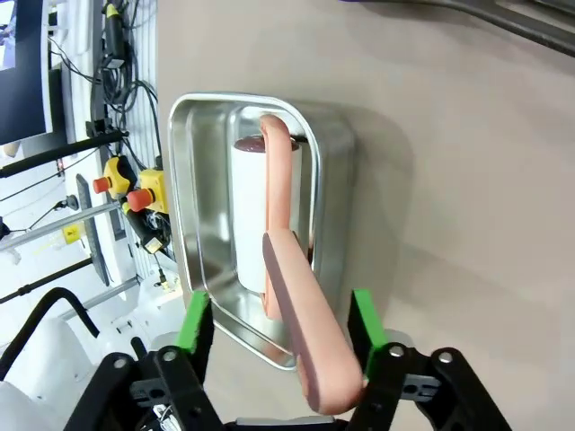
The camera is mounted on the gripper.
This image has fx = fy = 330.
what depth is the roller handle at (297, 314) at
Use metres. about 0.121 m
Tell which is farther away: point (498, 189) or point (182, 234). point (182, 234)
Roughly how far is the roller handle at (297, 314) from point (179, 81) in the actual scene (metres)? about 0.256 m
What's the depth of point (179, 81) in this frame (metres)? about 0.280 m
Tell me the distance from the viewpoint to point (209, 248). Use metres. about 0.272 m
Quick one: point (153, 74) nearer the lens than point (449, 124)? nope
